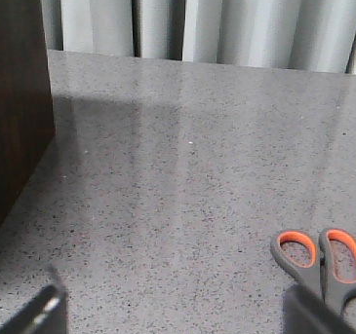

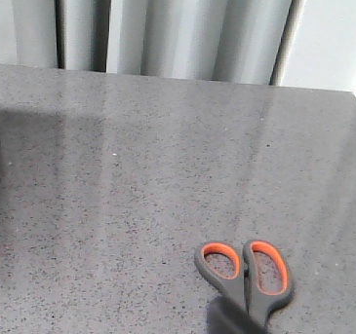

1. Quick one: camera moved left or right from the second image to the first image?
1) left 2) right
1
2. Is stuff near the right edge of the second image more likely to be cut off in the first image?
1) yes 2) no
1
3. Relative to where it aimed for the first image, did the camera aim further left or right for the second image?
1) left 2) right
2
